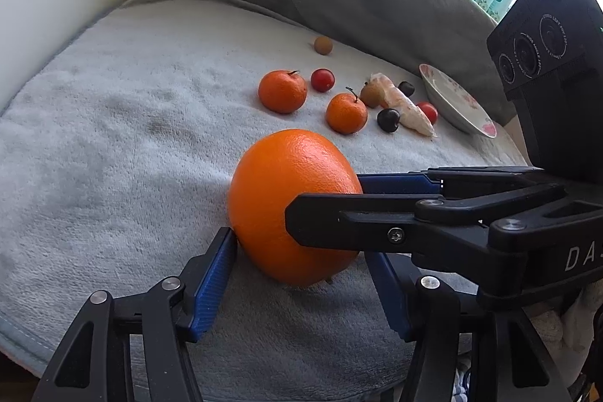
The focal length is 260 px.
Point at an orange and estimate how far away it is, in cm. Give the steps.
Position in the image: (283, 91)
Opposite edges: (258, 90), (306, 93)
Apparent size = sqrt((306 - 258)^2 + (93 - 90)^2) = 48 px
True size: about 4.0 cm
Distance from the camera = focal length * true size / apparent size = 260 * 4.0 / 48 = 21.7 cm
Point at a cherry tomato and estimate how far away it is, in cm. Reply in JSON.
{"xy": [425, 106], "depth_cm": 29.8}
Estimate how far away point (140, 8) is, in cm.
25.4
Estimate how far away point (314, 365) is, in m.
0.099
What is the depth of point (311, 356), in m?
0.102
